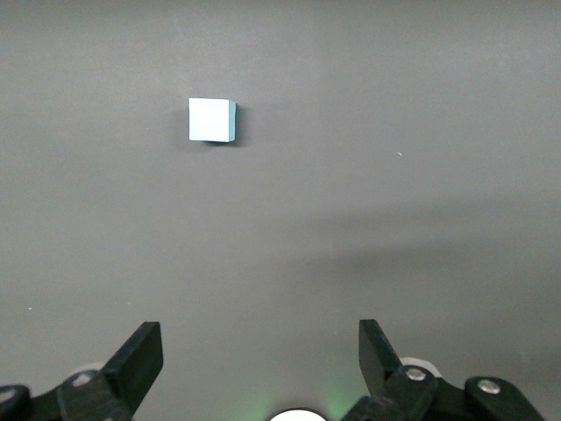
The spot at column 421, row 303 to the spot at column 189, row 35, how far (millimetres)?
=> 594 mm.
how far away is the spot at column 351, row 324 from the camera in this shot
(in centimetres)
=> 62.4 cm.
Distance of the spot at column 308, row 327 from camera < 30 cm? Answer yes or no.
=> No.
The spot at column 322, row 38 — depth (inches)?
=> 20.3 in.
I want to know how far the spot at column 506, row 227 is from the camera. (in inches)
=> 22.9 in.
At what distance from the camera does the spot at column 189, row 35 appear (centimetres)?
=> 51.6 cm.
